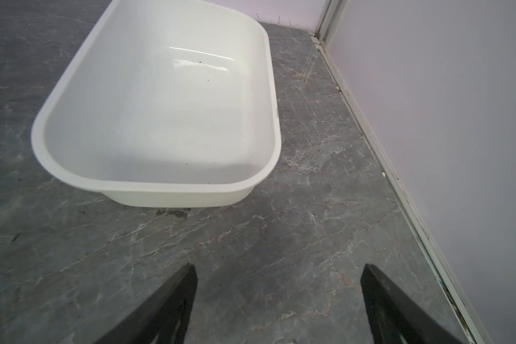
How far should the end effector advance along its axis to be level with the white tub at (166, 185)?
about 1.7 in
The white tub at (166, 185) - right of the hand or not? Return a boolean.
false
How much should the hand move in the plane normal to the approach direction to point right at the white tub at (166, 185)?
2.8 in to the left, 0.8 in up
